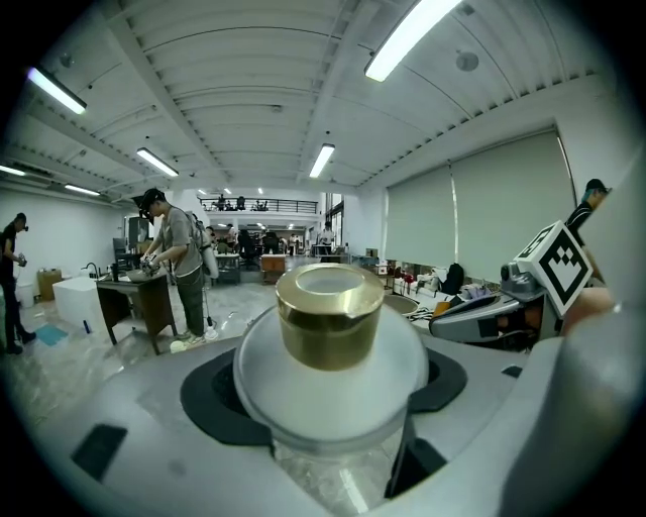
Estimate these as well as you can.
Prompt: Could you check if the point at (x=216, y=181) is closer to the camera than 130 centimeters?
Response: nope

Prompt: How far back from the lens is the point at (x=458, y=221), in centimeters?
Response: 189.7 centimeters

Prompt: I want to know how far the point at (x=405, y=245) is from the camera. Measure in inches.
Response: 119.0 inches

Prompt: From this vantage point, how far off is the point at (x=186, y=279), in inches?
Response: 44.4 inches

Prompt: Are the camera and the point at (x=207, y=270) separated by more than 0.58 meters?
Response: yep

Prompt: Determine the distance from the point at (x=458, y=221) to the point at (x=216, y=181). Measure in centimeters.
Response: 525.7 centimeters

